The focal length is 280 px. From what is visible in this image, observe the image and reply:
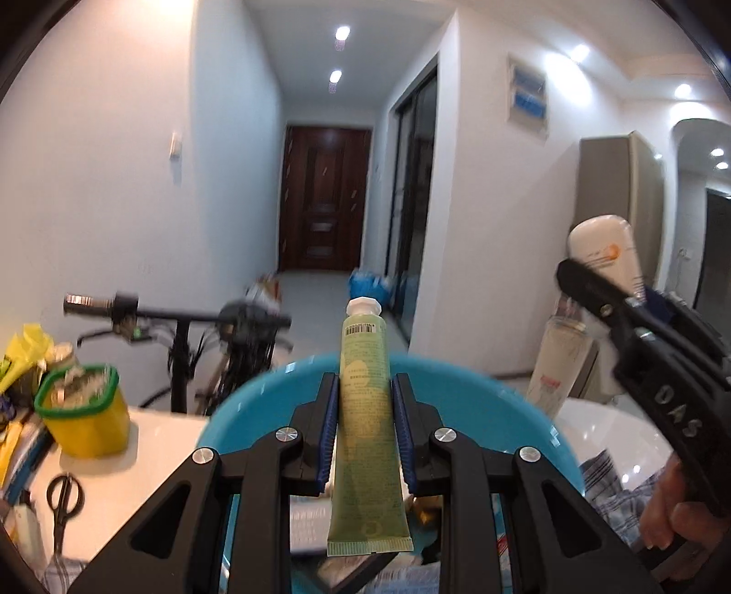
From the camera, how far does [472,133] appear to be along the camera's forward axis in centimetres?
116.5

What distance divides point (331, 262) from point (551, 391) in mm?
3815

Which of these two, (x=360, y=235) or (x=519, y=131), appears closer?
(x=519, y=131)

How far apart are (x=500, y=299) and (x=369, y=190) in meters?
2.663

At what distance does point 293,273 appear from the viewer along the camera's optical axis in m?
3.938

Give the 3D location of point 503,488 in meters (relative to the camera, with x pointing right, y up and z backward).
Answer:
(0.040, -0.052, -0.061)

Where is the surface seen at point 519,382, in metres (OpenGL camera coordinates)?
(1.097, -0.522, -1.742)

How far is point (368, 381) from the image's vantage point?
0.111m

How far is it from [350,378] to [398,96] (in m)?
3.072

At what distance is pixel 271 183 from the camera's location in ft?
9.496

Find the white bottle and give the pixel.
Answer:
[606,249]

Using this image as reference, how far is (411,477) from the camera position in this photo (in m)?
0.067

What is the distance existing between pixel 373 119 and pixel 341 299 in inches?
100.41

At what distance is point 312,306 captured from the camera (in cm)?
283.9

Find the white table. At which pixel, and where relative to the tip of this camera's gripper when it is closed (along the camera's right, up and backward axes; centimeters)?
(151, 457), offset (-26.4, -14.9, -10.4)

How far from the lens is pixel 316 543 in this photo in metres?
0.157

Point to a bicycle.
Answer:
[192, 329]

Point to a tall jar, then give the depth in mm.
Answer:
[562,366], 324 mm

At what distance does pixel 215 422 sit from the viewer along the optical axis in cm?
20.7

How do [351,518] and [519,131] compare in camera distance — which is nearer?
[351,518]

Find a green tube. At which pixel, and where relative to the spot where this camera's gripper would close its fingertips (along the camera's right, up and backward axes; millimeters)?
[368, 439], offset (1, -13, 35)

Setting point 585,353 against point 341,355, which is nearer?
point 341,355

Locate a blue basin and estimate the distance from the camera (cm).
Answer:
(274, 398), 27.2 cm
